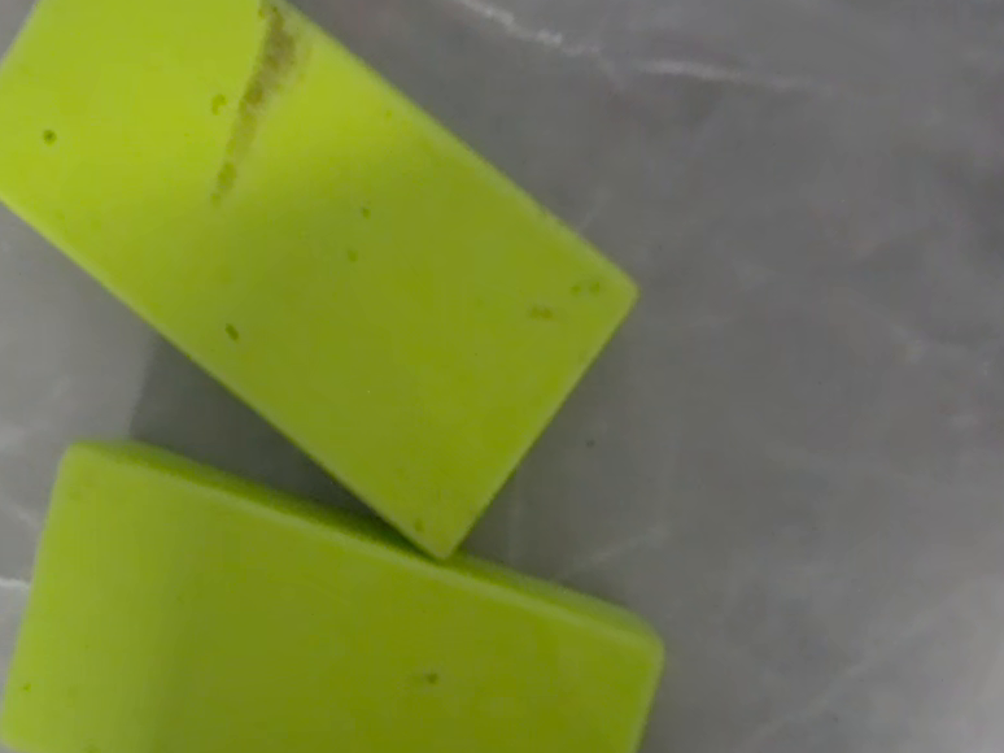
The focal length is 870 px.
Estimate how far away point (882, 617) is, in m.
0.092
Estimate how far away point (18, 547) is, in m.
0.100
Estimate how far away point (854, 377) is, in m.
0.090
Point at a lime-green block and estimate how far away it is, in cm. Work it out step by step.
Position in the image: (182, 134)
Edge pixels: (31, 14), (543, 427)
Span in pixels = sqrt((543 - 31)**2 + (427 - 14)**2) = 658 px
Actual span ~ 6.0 cm
Distance from the camera = focal length * actual span / span in pixels = 870 * 6.0 / 658 = 7.9 cm
